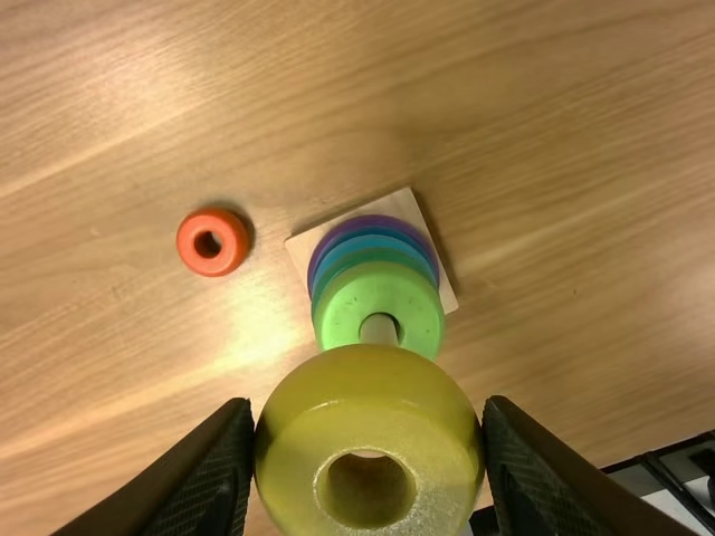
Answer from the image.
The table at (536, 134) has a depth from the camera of 27.3 cm.
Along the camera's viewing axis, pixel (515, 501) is 5.8 cm out.
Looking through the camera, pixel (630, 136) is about 27.3 cm away.
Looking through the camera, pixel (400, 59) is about 26.3 cm away.
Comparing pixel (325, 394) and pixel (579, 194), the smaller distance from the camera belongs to pixel (325, 394).
